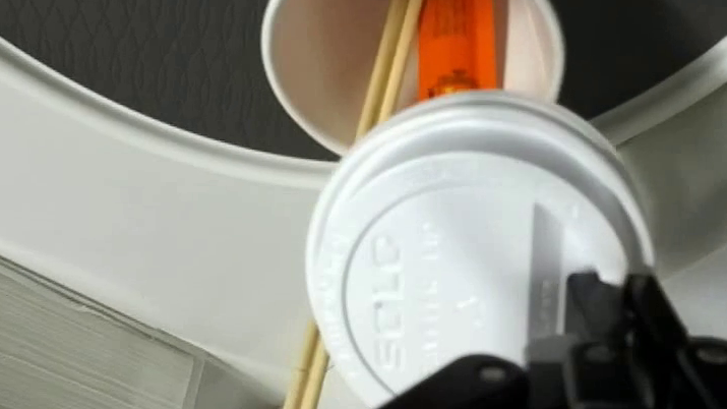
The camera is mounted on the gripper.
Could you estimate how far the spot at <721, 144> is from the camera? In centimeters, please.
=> 33.8 cm from the camera.
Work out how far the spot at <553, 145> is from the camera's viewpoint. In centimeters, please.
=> About 15.7 cm from the camera.
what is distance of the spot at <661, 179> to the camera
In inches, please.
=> I'd estimate 14.2 in.
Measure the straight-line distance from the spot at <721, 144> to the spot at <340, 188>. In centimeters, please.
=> It comes to 24.2 cm.
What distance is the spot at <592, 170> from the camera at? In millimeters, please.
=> Its depth is about 158 mm.
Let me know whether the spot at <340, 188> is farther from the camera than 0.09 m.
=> Yes.
